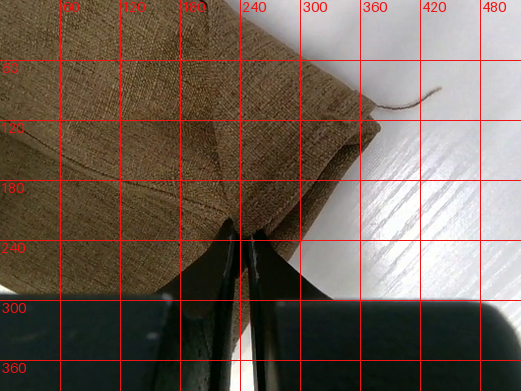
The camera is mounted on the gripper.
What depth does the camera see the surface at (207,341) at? 1.8 inches
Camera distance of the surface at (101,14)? 5.6 inches
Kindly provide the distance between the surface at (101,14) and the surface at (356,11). 3.8 inches
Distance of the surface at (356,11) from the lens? 5.4 inches
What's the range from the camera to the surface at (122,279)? 6.6 inches
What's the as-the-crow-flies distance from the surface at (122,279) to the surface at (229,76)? 3.9 inches
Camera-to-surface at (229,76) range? 5.2 inches
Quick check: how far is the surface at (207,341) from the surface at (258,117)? 3.8 inches
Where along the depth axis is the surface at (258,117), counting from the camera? 5.2 inches
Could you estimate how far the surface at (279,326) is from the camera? 1.3 inches
